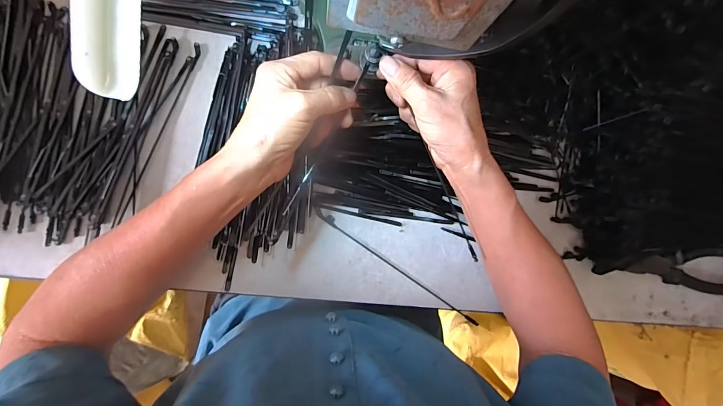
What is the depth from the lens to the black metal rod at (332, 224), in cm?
36.1
